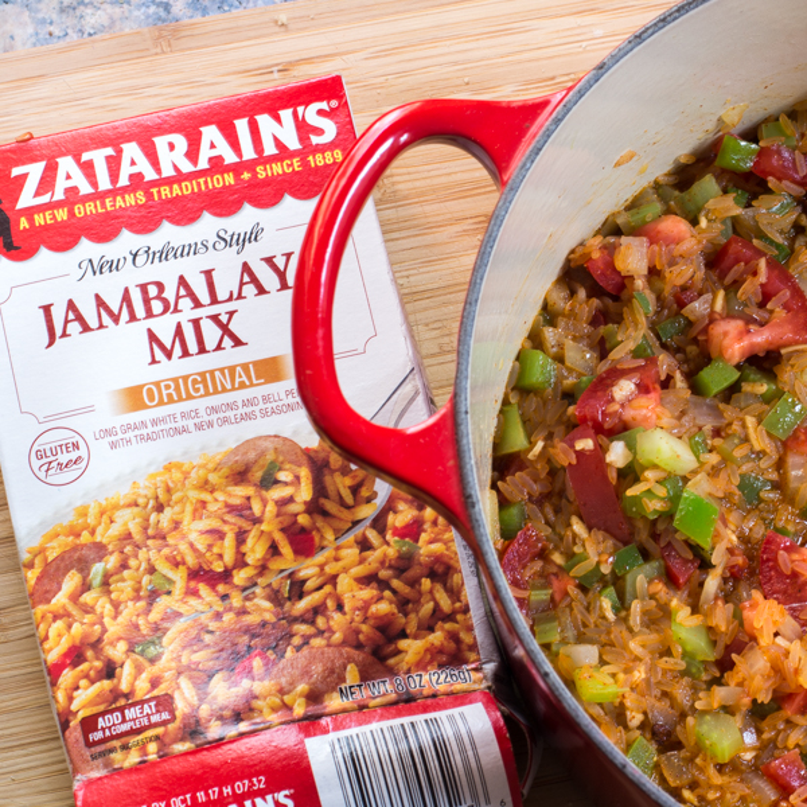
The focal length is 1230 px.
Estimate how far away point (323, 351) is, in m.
0.23
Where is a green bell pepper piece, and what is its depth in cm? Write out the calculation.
Pixel: (697, 518)
Opposite edges: (686, 488), (708, 549)
Size in pixels = √((708 - 686)² + (549 - 488)²) = 65 px
Actual size ≈ 1.4 cm
Depth = focal length · actual size / size in pixels = 1230 · 1.4 / 65 = 26.5 cm
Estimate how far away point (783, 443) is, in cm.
27.1
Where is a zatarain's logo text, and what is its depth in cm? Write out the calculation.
Pixel: (175, 155)
Opposite edges: (22, 190), (331, 120)
Size in pixels = √((331 - 22)² + (190 - 120)²) = 317 px
Actual size ≈ 8.1 cm
Depth = focal length · actual size / size in pixels = 1230 · 8.1 / 317 = 31.4 cm
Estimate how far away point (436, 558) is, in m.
0.30
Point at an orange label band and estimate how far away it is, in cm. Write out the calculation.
Pixel: (202, 383)
Opposite edges: (113, 402), (291, 366)
Size in pixels = √((291 - 113)² + (402 - 366)²) = 182 px
Actual size ≈ 4.5 cm
Depth = focal length · actual size / size in pixels = 1230 · 4.5 / 182 = 30.4 cm
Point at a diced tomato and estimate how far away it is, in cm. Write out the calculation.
Pixel: (595, 484)
Opposite edges: (581, 398), (622, 542)
Size in pixels = √((622 - 581)² + (542 - 398)²) = 150 px
Actual size ≈ 3.2 cm
Depth = focal length · actual size / size in pixels = 1230 · 3.2 / 150 = 26.2 cm
